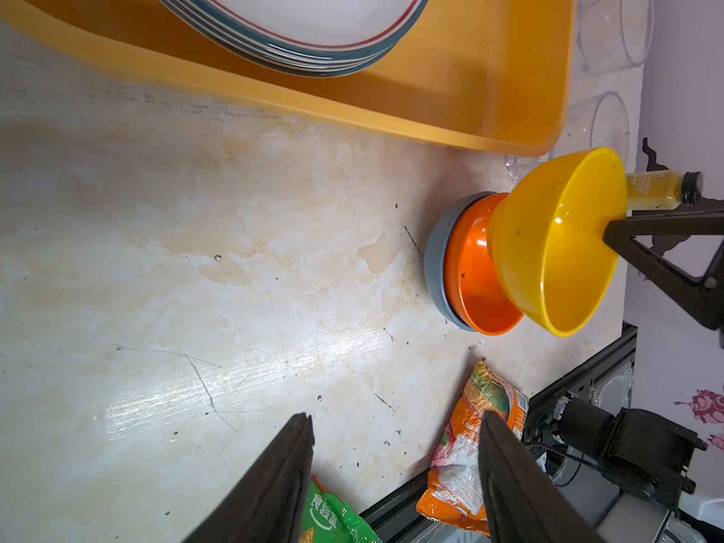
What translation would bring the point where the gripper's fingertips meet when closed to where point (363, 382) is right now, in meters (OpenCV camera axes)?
(-0.006, 0.041, 0.170)

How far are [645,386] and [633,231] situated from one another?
2.092 feet

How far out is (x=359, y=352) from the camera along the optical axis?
26.0 cm

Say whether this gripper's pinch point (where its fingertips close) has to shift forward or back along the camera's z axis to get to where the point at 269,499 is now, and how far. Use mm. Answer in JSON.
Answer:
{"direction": "back", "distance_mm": 26}

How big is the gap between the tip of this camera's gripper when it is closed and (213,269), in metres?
0.15

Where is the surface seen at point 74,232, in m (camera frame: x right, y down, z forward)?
(-0.143, -0.019, 0.166)

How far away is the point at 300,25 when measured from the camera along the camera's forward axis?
0.16 metres

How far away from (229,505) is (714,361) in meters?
0.81

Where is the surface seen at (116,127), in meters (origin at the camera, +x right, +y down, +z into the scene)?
(-0.126, -0.070, 0.166)

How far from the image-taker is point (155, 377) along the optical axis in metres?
0.19

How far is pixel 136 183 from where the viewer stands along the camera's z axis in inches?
6.84

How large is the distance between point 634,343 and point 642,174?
1.203 feet

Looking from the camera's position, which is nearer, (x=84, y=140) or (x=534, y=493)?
(x=534, y=493)

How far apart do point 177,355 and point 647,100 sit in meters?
0.80

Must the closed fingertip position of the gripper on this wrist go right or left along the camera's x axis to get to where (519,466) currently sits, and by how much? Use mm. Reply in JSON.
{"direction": "right", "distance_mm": 28}

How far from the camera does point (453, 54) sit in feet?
0.85

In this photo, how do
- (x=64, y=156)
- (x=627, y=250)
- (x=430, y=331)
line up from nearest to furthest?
1. (x=64, y=156)
2. (x=627, y=250)
3. (x=430, y=331)

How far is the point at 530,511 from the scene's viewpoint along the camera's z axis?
60 millimetres

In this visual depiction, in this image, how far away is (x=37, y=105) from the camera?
153 mm

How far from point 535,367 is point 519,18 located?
0.39 m

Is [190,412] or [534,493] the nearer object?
[534,493]

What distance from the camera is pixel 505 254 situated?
17.8 cm

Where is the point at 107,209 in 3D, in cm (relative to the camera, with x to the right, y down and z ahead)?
(-13.1, -3.1, 17.0)

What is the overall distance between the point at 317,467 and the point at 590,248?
0.27 meters

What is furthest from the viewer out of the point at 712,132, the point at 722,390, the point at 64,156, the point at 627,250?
the point at 722,390

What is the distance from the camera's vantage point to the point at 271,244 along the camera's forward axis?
21.2 cm

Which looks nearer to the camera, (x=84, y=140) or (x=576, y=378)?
(x=84, y=140)
